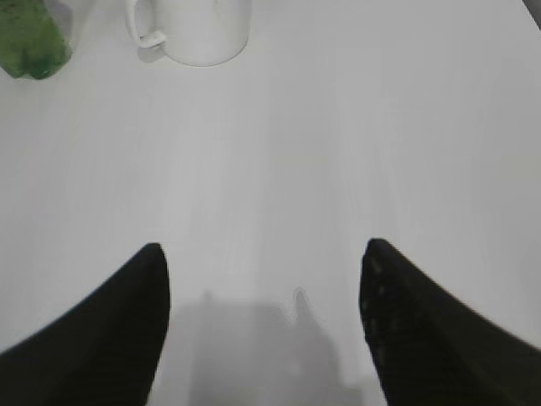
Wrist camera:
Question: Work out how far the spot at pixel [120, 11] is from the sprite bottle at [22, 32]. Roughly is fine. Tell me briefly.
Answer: 12 centimetres

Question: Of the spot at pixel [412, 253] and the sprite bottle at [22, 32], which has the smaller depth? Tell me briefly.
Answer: Closer: the spot at pixel [412, 253]

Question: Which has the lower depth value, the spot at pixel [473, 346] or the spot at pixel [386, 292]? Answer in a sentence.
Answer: I'd say the spot at pixel [473, 346].

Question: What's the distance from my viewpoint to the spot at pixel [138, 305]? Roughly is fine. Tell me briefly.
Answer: Close to 9 centimetres.

